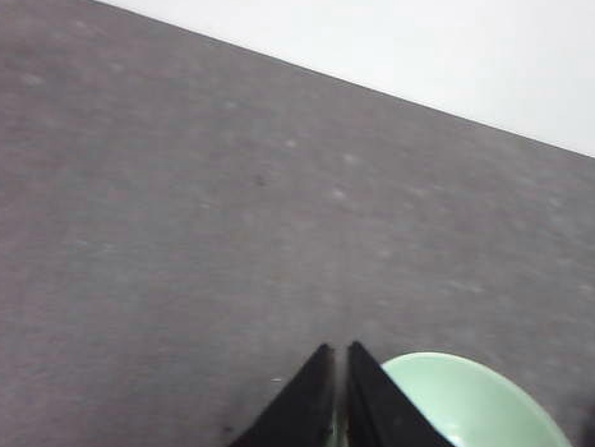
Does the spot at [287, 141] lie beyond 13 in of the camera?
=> yep
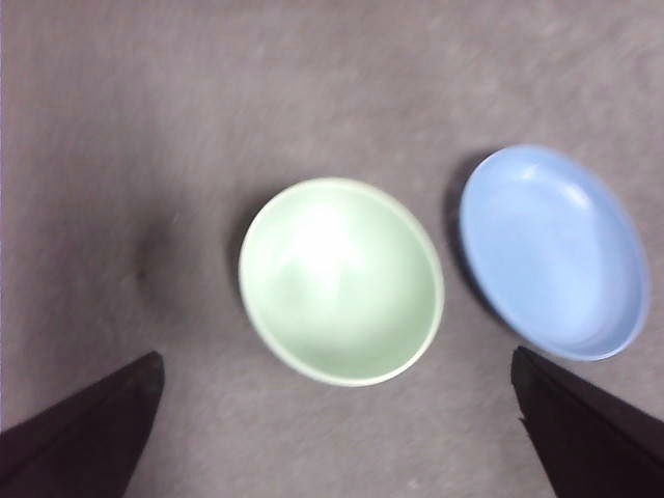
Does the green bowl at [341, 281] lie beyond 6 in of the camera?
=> yep
